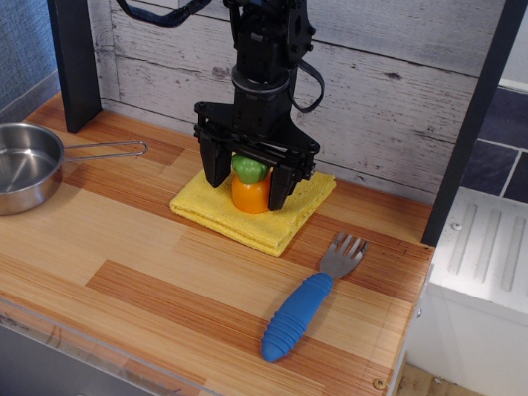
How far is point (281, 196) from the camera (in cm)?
46.9
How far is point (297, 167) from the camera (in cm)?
44.7
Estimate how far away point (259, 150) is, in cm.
46.2
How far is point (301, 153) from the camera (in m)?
0.45
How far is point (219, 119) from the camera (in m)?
0.46
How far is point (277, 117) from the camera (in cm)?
44.5
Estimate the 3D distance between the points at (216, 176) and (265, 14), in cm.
16.4
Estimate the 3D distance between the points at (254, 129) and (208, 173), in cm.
6.9
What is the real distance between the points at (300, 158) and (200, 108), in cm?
8.6
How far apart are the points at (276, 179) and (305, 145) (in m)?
0.04
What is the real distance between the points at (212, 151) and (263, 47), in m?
0.11
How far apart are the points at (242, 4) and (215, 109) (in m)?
0.12
